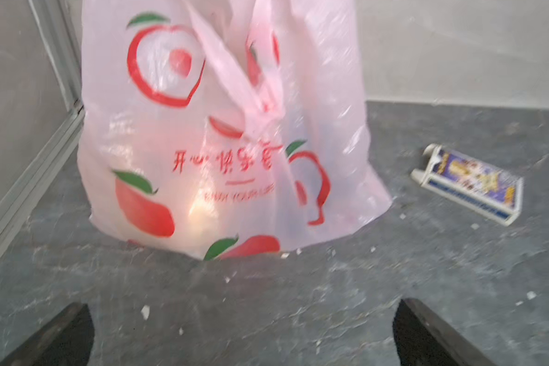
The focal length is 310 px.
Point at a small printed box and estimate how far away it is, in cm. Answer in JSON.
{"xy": [481, 186], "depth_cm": 34.1}
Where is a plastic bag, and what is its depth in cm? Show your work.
Location: (224, 152)
Edge pixels: (82, 70), (360, 70)
Apparent size = 360 - 82 = 278 px
Real size ~ 20.3 cm
Distance from the camera = focal length * real size / apparent size = 310 * 20.3 / 278 = 22.6 cm
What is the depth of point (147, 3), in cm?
19.1
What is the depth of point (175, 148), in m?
0.227
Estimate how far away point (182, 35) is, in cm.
20.0
